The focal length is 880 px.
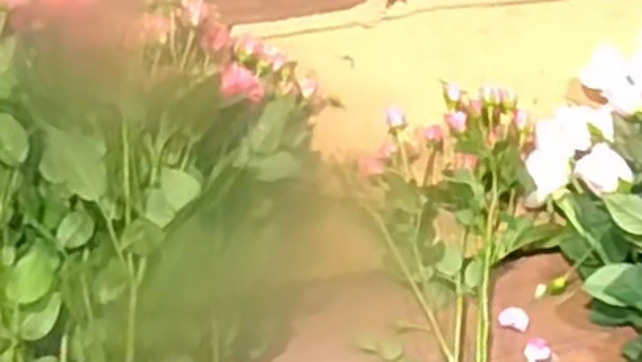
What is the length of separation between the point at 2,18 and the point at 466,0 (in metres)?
0.460

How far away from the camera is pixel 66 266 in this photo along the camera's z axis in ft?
2.206

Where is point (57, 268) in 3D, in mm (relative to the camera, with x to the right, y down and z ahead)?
(-187, 64, 664)

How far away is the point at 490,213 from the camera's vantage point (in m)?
0.743

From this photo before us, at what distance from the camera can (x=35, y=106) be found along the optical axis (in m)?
0.719

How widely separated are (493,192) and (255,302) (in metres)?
0.222

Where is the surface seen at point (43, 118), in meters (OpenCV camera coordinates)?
(-0.210, -0.047, 0.716)

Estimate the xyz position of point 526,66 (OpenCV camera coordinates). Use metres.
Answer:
(0.213, -0.118, 0.890)

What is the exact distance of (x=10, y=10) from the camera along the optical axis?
75.4 centimetres

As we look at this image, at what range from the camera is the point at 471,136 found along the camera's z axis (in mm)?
767

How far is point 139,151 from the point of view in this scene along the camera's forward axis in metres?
0.709

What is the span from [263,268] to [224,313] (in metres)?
0.051

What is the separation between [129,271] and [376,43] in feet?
1.272

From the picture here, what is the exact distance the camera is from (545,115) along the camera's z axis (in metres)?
0.831

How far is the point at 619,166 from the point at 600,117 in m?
0.072

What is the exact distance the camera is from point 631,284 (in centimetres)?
69.5

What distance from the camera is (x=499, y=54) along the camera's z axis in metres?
0.903
